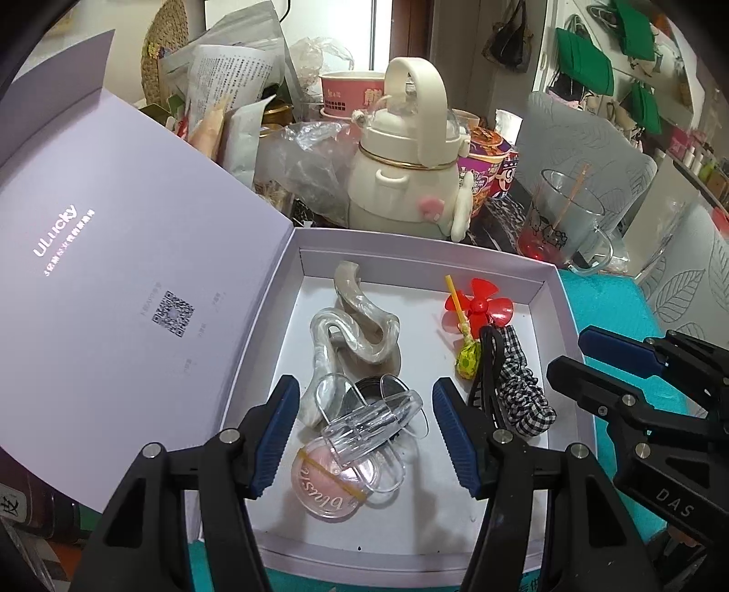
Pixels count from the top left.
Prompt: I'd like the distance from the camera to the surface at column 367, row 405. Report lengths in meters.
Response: 0.151

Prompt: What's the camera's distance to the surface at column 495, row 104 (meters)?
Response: 1.586

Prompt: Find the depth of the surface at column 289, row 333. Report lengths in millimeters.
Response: 215

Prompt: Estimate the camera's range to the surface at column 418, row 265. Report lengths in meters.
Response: 0.221

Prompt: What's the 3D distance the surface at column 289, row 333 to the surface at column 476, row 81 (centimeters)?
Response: 289.0

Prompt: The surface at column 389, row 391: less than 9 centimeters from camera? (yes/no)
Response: No.

